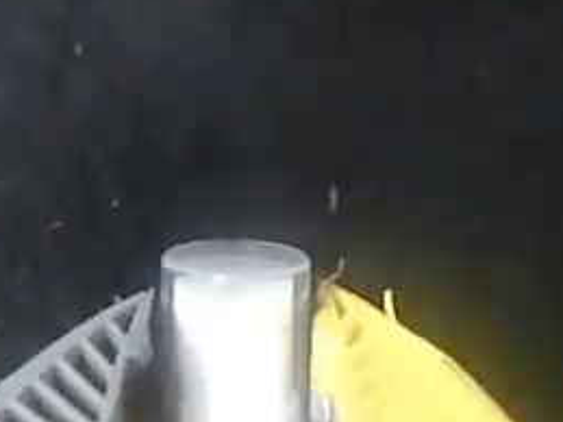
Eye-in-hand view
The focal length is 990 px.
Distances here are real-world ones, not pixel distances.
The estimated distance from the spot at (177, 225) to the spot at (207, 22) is 26 mm.
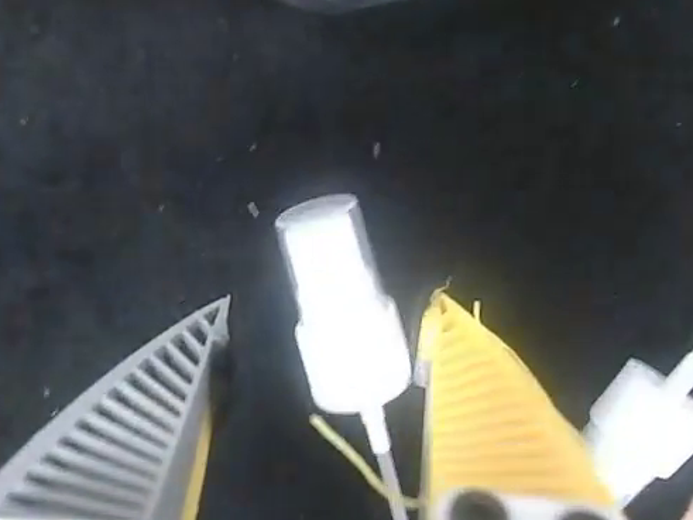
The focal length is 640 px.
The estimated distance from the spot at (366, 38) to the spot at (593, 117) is 55 mm.
